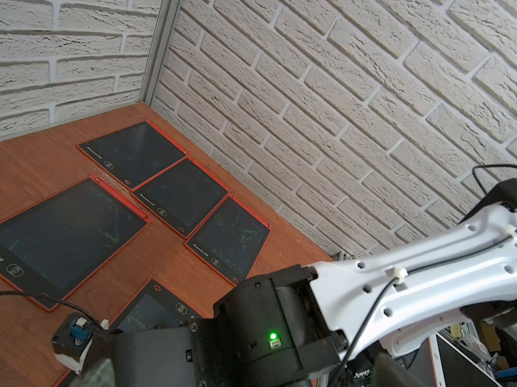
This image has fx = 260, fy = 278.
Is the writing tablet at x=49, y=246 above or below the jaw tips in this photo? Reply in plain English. The writing tablet at x=49, y=246 appears above the jaw tips in the photo.
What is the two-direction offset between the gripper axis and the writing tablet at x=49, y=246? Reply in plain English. The alignment correction needed for the writing tablet at x=49, y=246 in the gripper's own frame is 29.5 centimetres to the left and 12.9 centimetres down.
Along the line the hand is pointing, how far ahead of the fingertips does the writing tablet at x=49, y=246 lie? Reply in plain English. The fingertips would draw level with the writing tablet at x=49, y=246 after a forward move of 27.2 centimetres.
